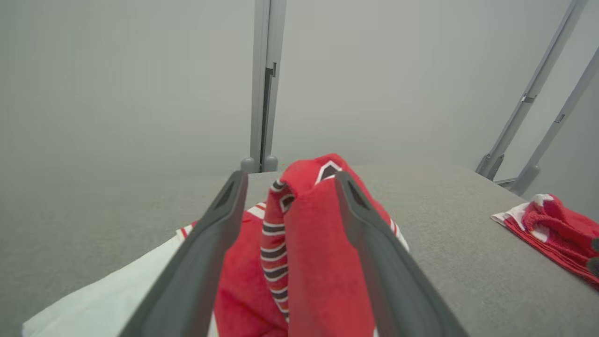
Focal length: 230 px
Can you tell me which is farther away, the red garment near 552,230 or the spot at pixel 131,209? the red garment near 552,230
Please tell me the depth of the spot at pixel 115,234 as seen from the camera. 22.7 centimetres
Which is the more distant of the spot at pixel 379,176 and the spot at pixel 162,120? the spot at pixel 162,120
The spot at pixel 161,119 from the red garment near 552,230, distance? 75.8 centimetres
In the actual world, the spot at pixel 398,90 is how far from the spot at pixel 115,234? 73.2 centimetres
